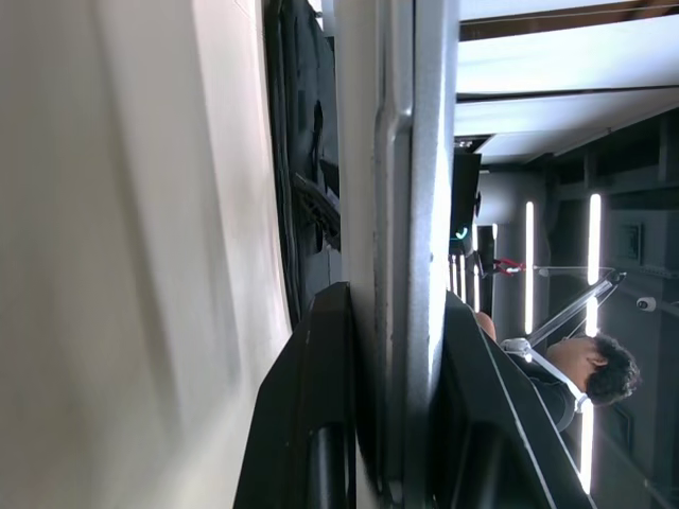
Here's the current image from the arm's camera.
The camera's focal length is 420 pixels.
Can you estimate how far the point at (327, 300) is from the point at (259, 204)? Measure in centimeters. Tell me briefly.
The point at (259, 204) and the point at (327, 300) sit about 21.0cm from each other.
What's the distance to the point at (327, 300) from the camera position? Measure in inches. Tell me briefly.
The point at (327, 300) has a depth from the camera of 3.1in.
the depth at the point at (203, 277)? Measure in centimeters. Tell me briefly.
Seen from the camera, the point at (203, 277) lies at a depth of 17.4cm.
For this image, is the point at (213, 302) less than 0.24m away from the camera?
Yes
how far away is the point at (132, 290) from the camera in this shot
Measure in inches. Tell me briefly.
The point at (132, 290) has a depth from the camera of 4.9in.
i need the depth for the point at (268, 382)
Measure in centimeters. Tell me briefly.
The estimated depth of the point at (268, 382) from the camera is 6.5cm.
